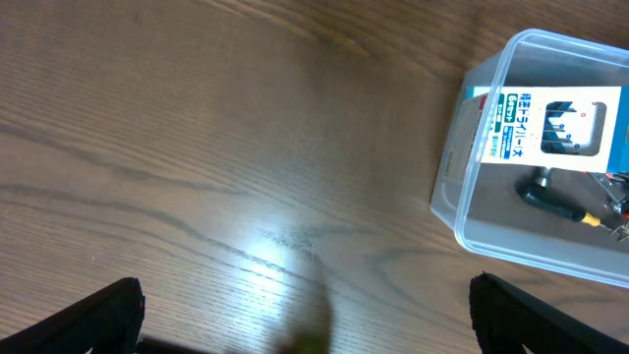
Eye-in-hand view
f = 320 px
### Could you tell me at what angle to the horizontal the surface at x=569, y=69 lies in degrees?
88

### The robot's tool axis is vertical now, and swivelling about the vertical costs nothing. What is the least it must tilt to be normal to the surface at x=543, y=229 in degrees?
0

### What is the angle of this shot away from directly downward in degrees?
7

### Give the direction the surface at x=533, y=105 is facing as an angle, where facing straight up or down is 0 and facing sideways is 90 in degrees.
22

